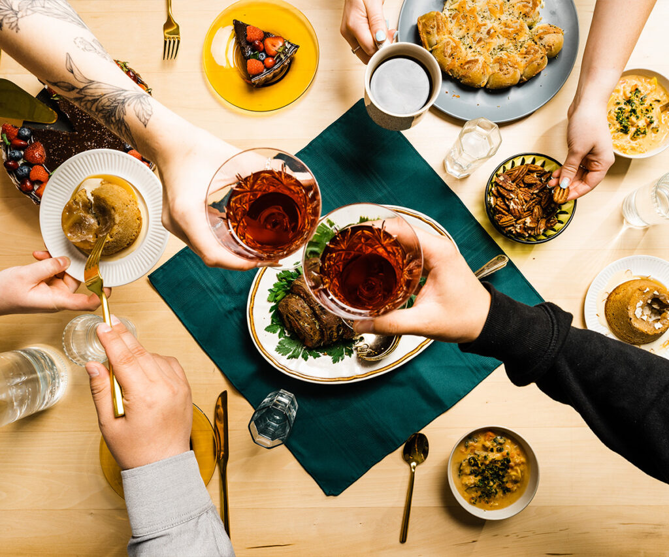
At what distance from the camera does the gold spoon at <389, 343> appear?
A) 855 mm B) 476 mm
A
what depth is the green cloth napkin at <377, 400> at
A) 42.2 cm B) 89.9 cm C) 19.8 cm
B
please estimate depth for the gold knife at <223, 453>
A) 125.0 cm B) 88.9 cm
B
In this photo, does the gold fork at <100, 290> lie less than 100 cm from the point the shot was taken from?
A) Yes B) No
A
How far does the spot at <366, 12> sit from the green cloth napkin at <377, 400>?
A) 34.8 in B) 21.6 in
B
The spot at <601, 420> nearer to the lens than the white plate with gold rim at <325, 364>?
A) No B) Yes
B
